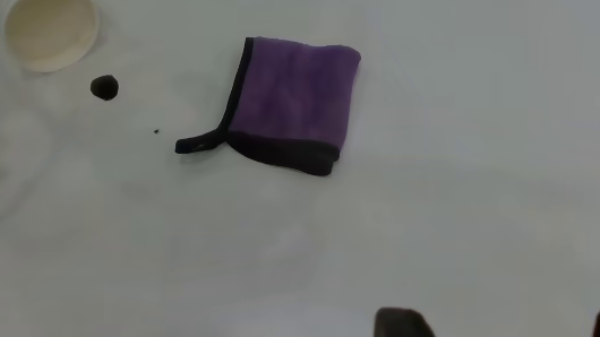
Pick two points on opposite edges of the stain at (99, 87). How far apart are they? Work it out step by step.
Real size ≈ 2.7 cm
Edges: (90, 87), (118, 87)
Size in pixels = 118 − 90 = 28 px
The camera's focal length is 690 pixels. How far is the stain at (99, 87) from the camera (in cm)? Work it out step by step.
Depth = focal length × real size ÷ size in pixels = 690 × 2.7 ÷ 28 = 66.5 cm
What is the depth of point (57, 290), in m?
0.529
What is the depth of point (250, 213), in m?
0.549
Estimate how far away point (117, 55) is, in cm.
65.7
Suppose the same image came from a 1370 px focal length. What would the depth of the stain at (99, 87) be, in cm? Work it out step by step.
Depth = focal length × real size ÷ size in pixels = 1370 × 2.7 ÷ 28 = 132.1 cm
